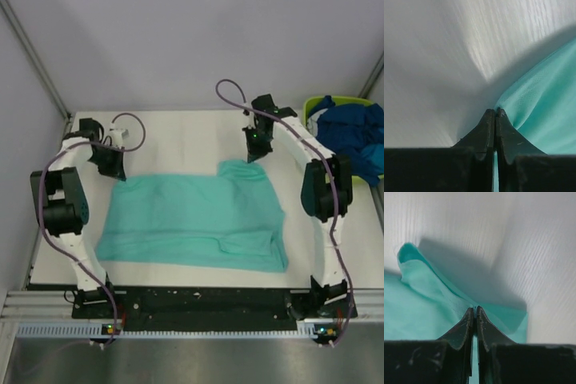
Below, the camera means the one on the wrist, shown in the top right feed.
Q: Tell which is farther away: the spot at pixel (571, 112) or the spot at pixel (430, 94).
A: The spot at pixel (571, 112).
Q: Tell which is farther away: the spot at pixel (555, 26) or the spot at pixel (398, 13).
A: The spot at pixel (555, 26).
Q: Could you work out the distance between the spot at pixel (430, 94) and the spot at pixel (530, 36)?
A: About 8.2 cm.
